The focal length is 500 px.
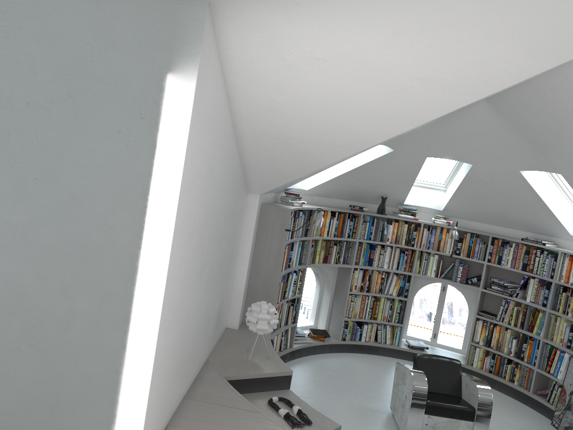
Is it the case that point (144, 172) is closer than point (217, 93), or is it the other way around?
point (144, 172)

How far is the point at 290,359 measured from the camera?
653 cm

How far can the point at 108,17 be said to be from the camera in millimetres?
2625

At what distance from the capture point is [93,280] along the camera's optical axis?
2.71 metres

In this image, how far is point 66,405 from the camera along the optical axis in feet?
9.08

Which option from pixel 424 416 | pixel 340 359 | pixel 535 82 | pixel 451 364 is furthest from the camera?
pixel 340 359

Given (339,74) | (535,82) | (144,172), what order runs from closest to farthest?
(144,172)
(339,74)
(535,82)

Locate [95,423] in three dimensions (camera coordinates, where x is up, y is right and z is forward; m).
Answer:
(-1.24, -1.06, 2.76)

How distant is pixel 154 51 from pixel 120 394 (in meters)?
1.88

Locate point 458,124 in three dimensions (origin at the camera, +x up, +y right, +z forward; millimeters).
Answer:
(858, 1955, 5636)

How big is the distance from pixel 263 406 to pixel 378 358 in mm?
3451

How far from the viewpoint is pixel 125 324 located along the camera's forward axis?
8.92ft

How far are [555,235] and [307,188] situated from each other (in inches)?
132

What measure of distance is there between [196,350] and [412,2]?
2.92 meters

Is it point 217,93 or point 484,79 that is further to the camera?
point 217,93

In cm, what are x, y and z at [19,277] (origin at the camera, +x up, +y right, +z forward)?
(-43, -148, 274)

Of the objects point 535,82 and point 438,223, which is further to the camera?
point 438,223

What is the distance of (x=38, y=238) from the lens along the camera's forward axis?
107 inches

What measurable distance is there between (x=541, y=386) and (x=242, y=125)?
17.6ft

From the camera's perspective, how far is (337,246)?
6.92 metres

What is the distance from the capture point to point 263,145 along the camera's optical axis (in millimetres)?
4100

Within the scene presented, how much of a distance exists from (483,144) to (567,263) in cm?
187

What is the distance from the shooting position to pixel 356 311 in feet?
23.5
